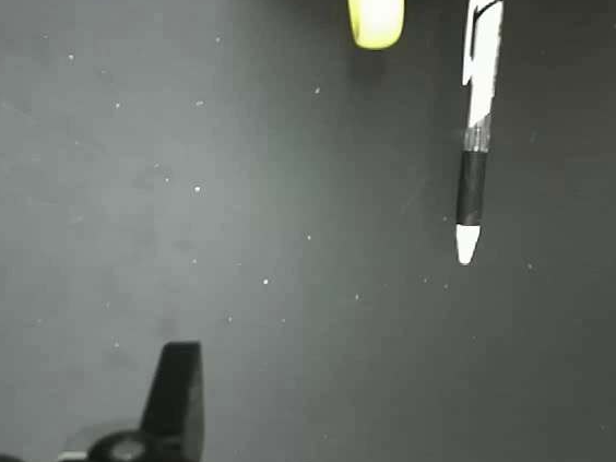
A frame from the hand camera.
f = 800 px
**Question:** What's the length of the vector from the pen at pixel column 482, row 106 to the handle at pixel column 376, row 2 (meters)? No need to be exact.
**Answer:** 0.10 meters

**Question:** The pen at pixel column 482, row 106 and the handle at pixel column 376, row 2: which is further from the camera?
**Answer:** The pen

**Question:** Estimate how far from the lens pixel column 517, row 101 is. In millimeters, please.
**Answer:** 376 millimeters

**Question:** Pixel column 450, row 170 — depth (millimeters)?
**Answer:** 384 millimeters

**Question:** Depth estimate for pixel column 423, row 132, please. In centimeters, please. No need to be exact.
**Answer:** 38 centimeters

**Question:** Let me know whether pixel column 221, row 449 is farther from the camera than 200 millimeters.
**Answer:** Yes

